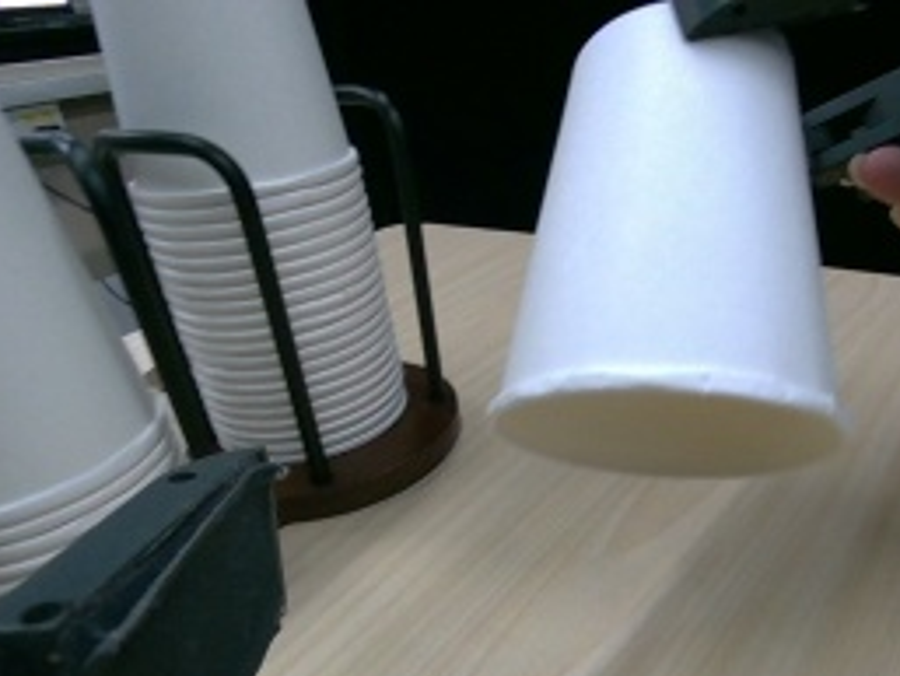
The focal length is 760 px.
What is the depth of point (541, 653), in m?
0.208
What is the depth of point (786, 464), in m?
0.166
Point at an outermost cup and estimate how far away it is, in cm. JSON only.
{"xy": [670, 355], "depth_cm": 13.4}
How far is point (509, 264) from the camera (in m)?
0.493
